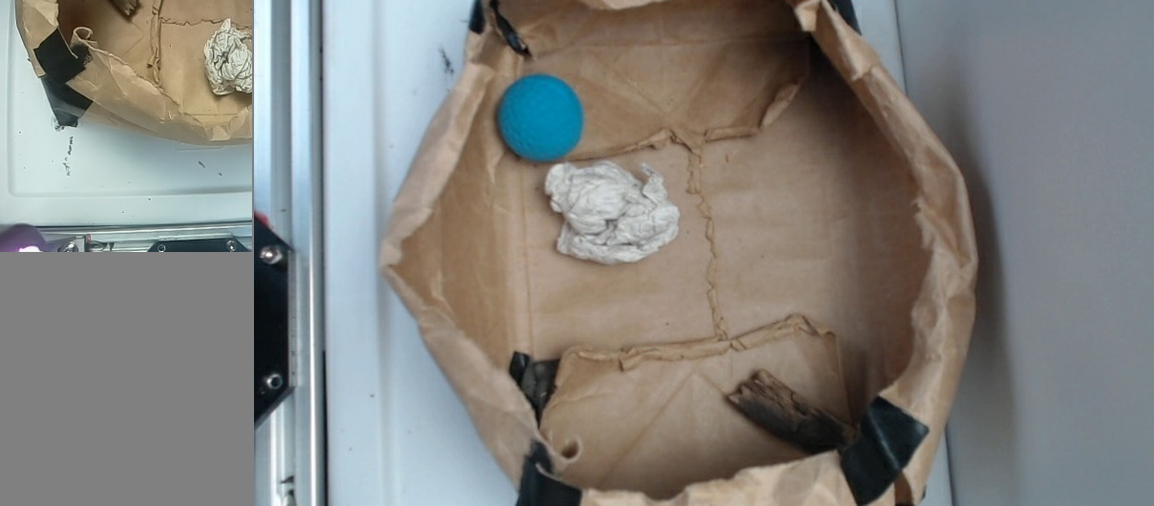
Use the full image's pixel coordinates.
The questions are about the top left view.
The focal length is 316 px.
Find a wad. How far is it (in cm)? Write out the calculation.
Position in the image: (230, 58)
Opposite edges: (228, 18), (235, 89)
Size in the image = sqrt((235 - 228)^2 + (89 - 18)^2) = 71 px
Real size: about 6.0 cm
Depth = focal length * real size / size in the image = 316 * 6.0 / 71 = 26.7 cm
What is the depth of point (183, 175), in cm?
28.6
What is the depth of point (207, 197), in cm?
28.3
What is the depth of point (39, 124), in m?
0.296
